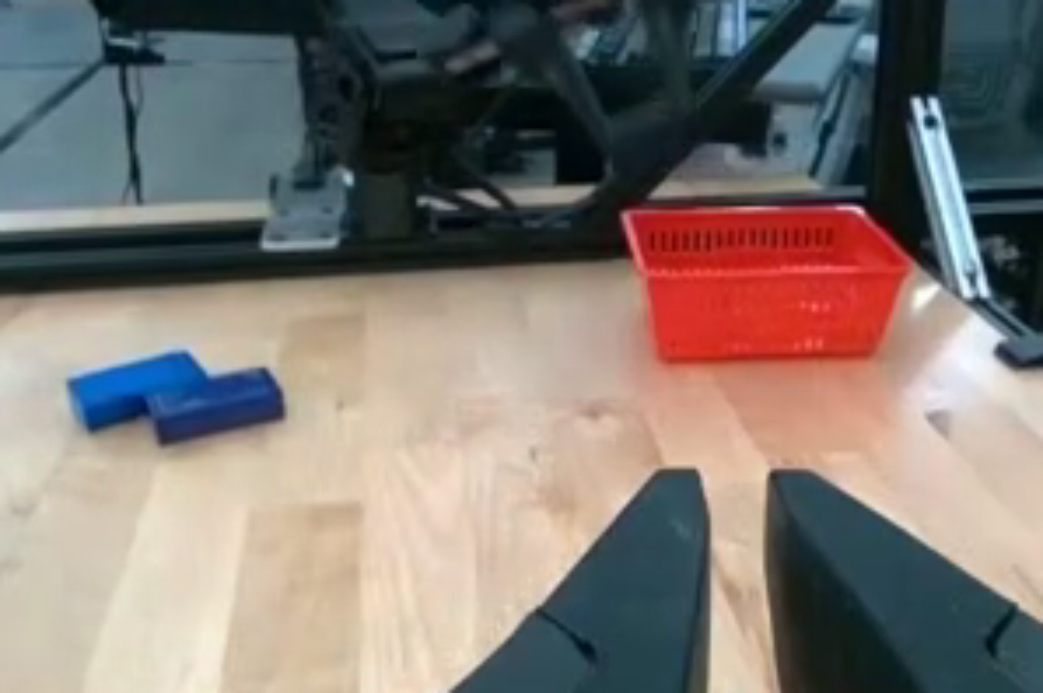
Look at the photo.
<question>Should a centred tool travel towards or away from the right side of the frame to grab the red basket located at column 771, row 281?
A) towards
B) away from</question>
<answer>A</answer>
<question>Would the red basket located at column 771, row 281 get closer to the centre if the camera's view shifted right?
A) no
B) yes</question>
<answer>B</answer>
